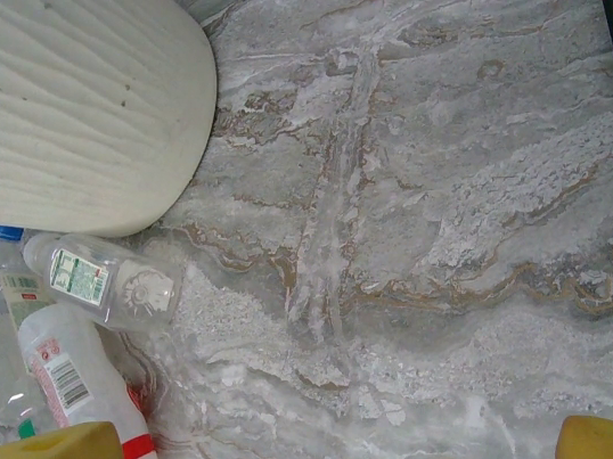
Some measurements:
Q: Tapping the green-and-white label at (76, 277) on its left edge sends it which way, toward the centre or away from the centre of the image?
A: Toward the centre.
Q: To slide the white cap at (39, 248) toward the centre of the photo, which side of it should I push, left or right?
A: Left.
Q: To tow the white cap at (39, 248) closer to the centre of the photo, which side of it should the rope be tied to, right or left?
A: Right.
